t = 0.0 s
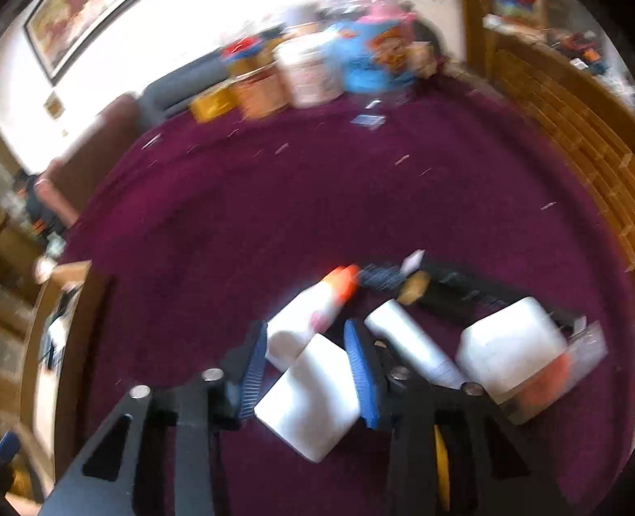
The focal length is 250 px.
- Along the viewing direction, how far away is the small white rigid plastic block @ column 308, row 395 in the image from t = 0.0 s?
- 10.5 centimetres
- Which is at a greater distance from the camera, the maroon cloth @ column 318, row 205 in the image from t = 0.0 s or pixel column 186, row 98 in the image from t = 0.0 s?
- pixel column 186, row 98 in the image from t = 0.0 s
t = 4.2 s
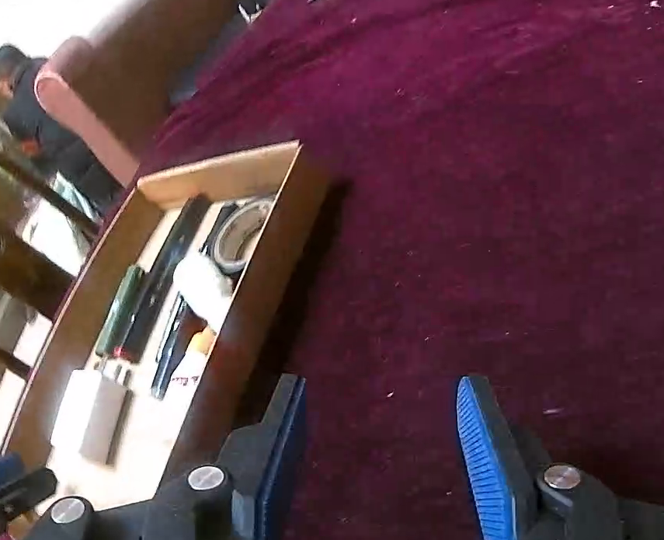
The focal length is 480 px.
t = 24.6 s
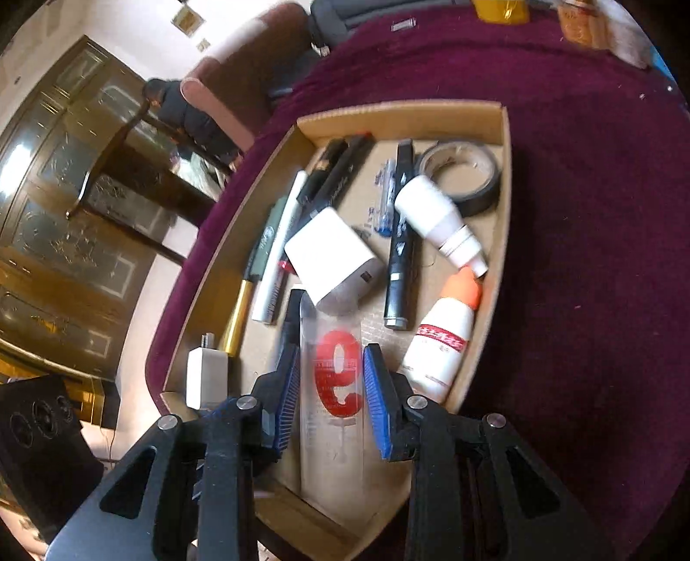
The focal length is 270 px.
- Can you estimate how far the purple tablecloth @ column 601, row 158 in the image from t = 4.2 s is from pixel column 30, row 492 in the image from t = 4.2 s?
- 34.7 centimetres
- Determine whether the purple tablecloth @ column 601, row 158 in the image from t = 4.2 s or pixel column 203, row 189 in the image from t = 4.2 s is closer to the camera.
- the purple tablecloth @ column 601, row 158 in the image from t = 4.2 s
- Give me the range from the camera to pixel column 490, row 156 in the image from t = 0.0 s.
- 20.1 centimetres
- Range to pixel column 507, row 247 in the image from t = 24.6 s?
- 13.5 centimetres
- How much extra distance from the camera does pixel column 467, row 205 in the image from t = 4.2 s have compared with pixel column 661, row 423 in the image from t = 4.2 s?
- 10.2 centimetres
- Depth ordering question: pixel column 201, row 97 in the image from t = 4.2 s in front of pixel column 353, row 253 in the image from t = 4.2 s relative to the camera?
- no
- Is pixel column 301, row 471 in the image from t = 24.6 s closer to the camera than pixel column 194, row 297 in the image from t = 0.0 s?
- yes
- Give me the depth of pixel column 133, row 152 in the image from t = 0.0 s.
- 48.6 centimetres
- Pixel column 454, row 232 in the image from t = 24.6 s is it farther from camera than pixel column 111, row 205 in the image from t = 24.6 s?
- no
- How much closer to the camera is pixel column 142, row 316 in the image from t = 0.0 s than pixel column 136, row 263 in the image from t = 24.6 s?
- 200.4 centimetres
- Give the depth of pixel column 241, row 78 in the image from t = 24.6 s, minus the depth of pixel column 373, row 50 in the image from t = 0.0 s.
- 70.5 centimetres
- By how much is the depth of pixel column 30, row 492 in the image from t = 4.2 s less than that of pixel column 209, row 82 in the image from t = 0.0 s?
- 86.1 centimetres
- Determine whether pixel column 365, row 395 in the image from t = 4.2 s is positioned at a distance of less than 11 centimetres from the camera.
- no
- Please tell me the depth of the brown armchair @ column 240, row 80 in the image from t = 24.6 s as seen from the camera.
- 93.4 centimetres
